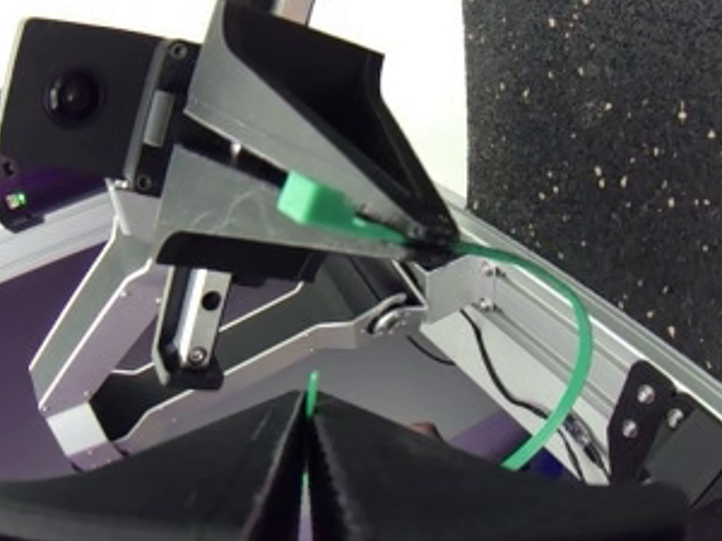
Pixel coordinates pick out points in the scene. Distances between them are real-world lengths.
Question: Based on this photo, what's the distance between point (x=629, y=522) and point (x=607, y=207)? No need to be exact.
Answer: 14 inches

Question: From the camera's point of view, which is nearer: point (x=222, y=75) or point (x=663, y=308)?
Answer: point (x=222, y=75)

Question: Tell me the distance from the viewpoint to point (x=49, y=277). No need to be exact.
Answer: 78 inches

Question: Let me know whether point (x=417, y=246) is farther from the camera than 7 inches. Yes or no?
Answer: no

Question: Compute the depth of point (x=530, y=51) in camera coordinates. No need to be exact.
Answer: 14 inches

